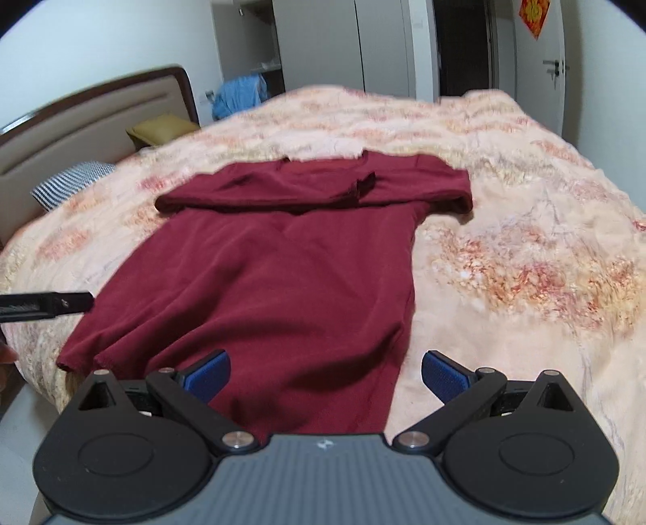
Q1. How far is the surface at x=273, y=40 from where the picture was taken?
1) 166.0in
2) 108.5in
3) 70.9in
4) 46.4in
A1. 2

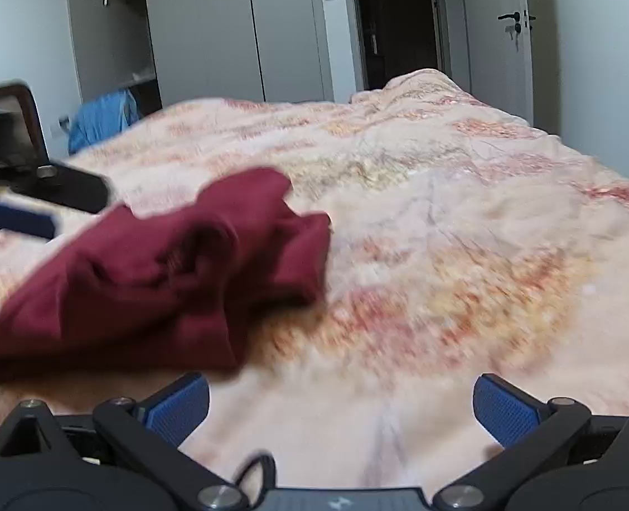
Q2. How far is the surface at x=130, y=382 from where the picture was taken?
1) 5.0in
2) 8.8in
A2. 2

